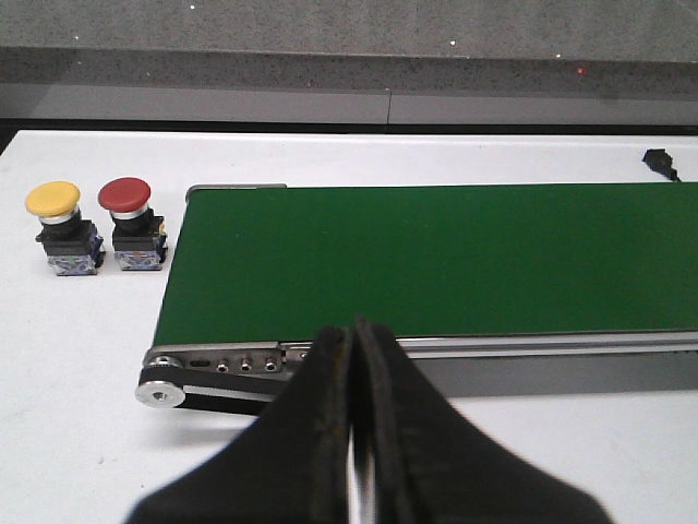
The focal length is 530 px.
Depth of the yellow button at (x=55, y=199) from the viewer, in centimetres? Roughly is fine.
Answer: 41 centimetres
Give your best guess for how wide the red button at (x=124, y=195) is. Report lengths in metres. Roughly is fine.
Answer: 0.04 metres
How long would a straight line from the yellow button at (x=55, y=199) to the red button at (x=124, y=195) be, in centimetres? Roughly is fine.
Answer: 5 centimetres
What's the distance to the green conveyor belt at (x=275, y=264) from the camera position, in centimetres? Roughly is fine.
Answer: 37 centimetres
